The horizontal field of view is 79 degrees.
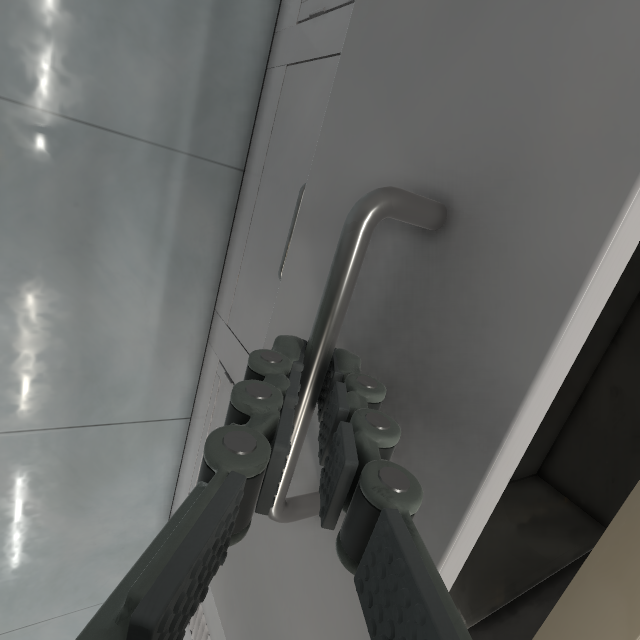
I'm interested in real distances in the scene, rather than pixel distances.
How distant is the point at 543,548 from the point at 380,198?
1.586 feet

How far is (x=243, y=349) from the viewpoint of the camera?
29.46 inches

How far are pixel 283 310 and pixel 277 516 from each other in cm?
11.7

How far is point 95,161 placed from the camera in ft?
2.199

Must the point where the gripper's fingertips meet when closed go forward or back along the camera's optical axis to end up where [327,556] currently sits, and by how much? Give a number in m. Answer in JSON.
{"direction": "forward", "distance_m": 0.042}

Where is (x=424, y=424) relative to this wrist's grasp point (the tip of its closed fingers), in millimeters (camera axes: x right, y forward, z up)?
(43, -1, -14)

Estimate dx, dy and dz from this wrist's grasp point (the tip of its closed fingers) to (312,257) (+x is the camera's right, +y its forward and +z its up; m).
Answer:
(-0.001, 0.070, 0.060)

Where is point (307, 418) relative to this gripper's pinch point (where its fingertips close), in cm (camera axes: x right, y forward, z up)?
(-0.1, 0.4, -1.3)

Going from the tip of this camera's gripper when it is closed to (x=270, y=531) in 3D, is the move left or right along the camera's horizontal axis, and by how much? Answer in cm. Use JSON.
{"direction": "left", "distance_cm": 2.7}

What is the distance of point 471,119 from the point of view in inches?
5.43

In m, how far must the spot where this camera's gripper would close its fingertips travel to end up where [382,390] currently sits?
0.028

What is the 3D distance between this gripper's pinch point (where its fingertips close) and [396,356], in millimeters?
39

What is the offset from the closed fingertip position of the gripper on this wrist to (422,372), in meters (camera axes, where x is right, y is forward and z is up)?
(0.042, 0.001, 0.005)

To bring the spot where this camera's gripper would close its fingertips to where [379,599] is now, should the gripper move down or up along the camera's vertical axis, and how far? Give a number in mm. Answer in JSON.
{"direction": "down", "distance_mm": 30}

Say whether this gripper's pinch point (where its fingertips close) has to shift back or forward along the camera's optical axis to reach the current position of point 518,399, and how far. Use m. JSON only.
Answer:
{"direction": "back", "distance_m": 0.030}

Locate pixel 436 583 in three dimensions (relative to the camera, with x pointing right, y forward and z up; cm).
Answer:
(2.1, 6.9, -4.7)

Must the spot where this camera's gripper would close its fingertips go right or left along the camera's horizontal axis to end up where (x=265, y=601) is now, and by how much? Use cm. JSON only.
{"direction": "left", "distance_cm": 3.0}

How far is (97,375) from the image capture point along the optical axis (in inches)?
32.42

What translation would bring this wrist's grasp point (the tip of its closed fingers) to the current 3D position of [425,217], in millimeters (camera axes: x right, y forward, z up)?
(41, -8, 62)
